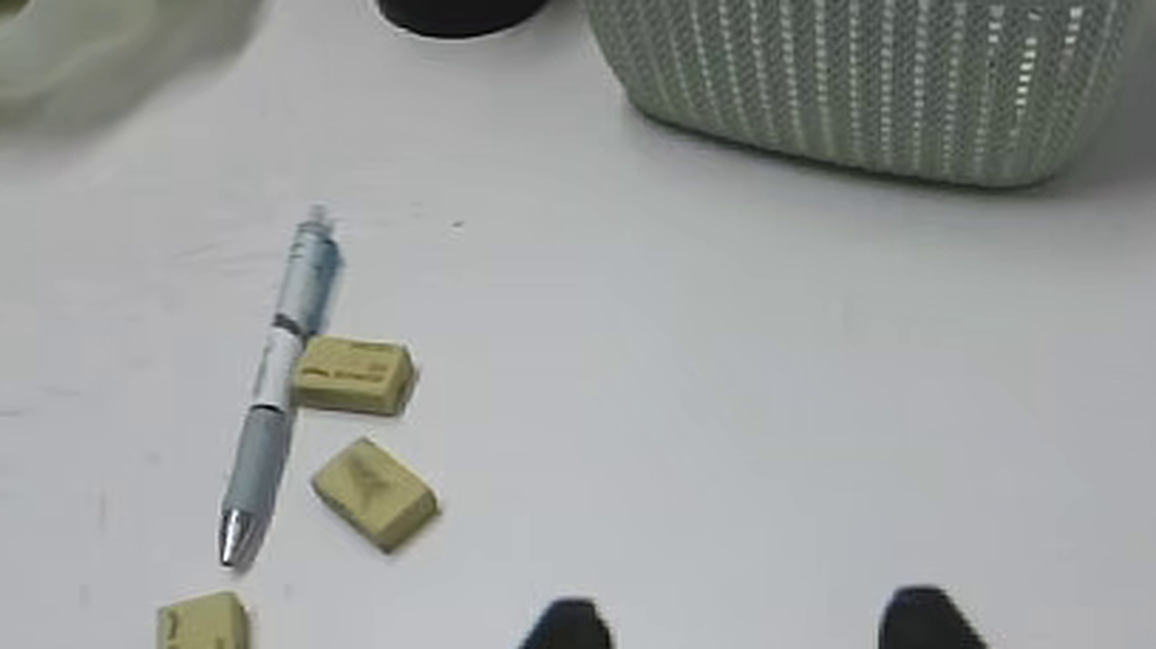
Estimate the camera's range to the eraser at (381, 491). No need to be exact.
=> 16 inches.
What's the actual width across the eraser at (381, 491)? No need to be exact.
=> 1 inch.
